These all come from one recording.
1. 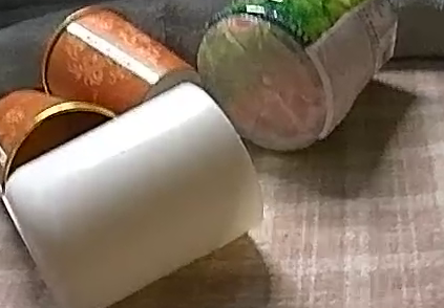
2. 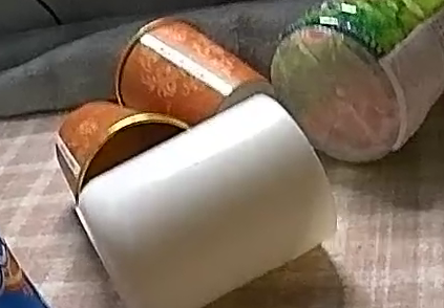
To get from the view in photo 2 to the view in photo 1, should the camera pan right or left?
Right.

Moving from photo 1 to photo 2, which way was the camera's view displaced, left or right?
Left.

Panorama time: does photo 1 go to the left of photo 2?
No.

